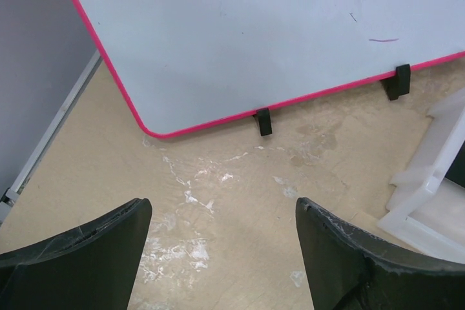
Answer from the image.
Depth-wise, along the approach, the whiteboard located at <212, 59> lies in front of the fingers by 16.9 cm.
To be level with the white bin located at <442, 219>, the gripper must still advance 6.7 cm.
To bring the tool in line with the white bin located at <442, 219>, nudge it right.
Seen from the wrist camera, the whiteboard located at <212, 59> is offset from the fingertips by 1.5 cm to the left.
